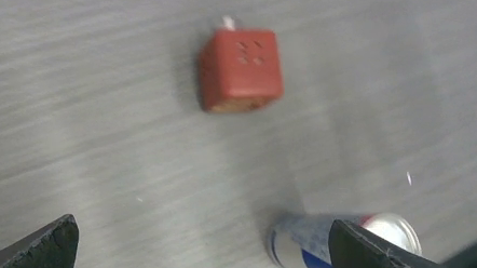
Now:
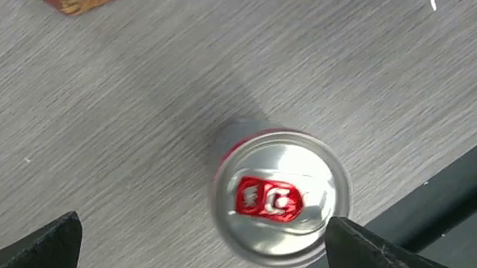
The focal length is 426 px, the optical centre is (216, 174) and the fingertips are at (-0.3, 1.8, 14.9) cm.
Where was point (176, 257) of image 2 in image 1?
out of view
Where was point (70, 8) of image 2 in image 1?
[220, 108]
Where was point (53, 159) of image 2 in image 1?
[157, 204]
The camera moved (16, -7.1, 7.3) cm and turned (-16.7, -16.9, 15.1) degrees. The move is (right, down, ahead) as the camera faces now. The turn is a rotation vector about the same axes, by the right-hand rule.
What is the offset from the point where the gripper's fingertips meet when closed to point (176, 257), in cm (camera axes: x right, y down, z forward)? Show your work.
In image 1: out of view, so can't triangulate
Estimated depth ≈ 29.4 cm
Right of the camera = (x - centre x) · depth / focal length = (176 - 216) · 29.4 / 426 = -2.8 cm
Down from the camera = (y - centre y) · depth / focal length = (257 - 174) · 29.4 / 426 = 5.7 cm
Offset = (right, down, depth) - fingertips = (-2.8, 5.7, 29.4) - (-0.3, 1.8, 14.9) = (-2.5, 3.9, 14.5) cm
Is that point where the fingertips would close? no
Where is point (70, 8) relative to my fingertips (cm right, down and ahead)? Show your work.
In image 1: (220, 108)
Lens distortion: small
Corrected for the turn = (220, 108) rotated by (16.7, 16.9, -15.1) degrees = (317, -51)
Parallax in x = 317 - 70 = 247 px
Pixels from centre = 317 - 216 = 101 px
Depth = (focal length · move right - pixels from centre · move ahead) / parallax = (426 · 16 - 101 · 7.3) / 247 = (6816 - 737.3) / 247 = 6078.7 / 247 = 24.6 cm
Right of the camera = (x - centre x) · depth / focal length = (70 - 216) · 24.6 / 426 = -8.4 cm
Down from the camera = (y - centre y) · depth / focal length = (8 - 174) · 24.6 / 426 = -9.6 cm
Offset = (right, down, depth) - fingertips = (-8.4, -9.6, 24.6) - (-0.3, 1.8, 14.9) = (-8.1, -11.4, 9.7) cm
Is that point where the fingertips would close? no
